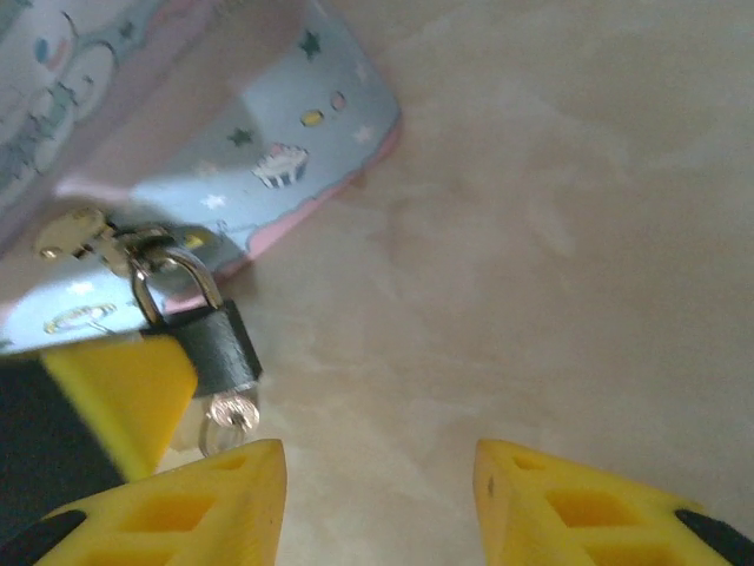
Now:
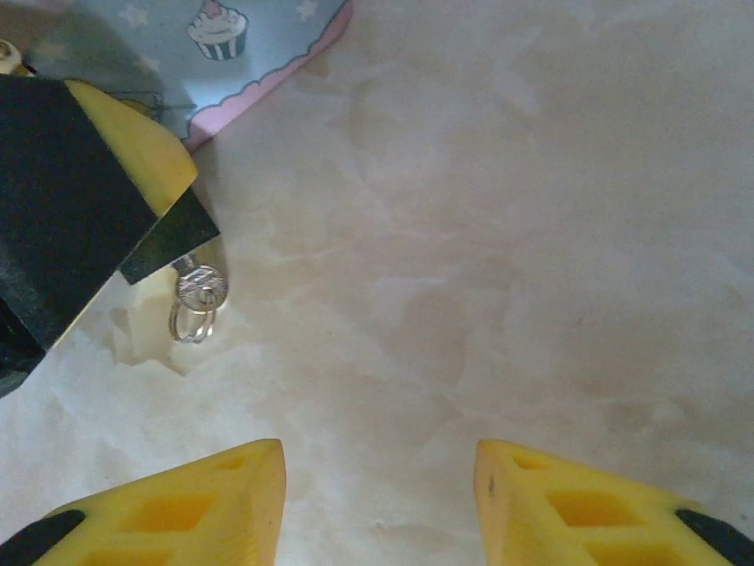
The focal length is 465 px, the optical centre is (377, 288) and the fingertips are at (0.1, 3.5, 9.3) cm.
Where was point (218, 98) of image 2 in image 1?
[276, 215]
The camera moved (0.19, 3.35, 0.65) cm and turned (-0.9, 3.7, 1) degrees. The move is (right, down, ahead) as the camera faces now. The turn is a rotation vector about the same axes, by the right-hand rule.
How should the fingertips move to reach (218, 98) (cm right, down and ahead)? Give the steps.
Same point in image 1: (276, 215)
Lens distortion: small
Corrected for the turn = (276, 215) rotated by (0.9, -3.7, -1) degrees = (242, 208)
Disparity in y = 208 - 98 = 110 px
Pixels from centre = 208 - 288 = -80 px
Depth = (focal length · move down - pixels from centre · move ahead) / disparity = (465 · 3.35 - (-80) · 0.65) / 110 = (1557.75 - (-52)) / 110 = 1609.75 / 110 = 14.6 cm
Right of the camera = (x - centre x) · depth / focal length = (218 - 377) · 14.6 / 465 = -5.0 cm
Down from the camera = (y - centre y) · depth / focal length = (98 - 288) · 14.6 / 465 = -6.0 cm
Offset = (right, down, depth) - fingertips = (-5.0, -6.0, 14.6) - (0.1, 3.5, 9.3) = (-5.1, -9.5, 5.3) cm
Would the fingertips close on that exact spot? no
